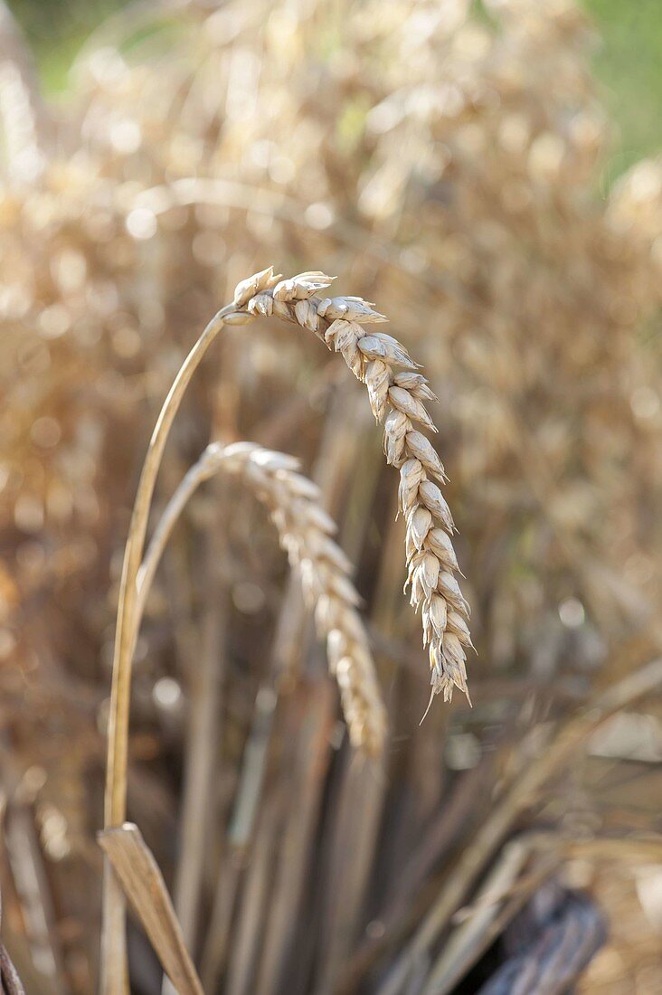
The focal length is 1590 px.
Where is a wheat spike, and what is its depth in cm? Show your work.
Location: (399, 449)
Opposite edges: (316, 272), (468, 696)
Size in the image = sqrt((468 - 316)^2 + (696 - 272)^2) = 450 px
True size: about 8.5 cm
Distance = focal length * true size / size in the image = 1590 * 8.5 / 450 = 30.0 cm
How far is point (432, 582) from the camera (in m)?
0.300
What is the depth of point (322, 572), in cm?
36.6
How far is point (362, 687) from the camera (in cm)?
37.7
